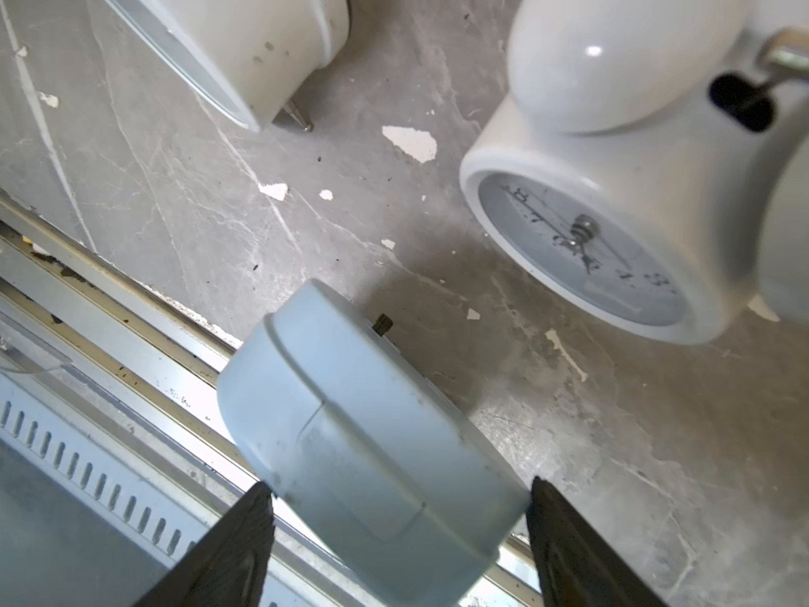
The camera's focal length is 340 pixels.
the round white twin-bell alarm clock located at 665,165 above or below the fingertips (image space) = above
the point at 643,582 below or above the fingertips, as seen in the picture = below
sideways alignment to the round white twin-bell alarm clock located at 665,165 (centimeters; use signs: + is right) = +4.9
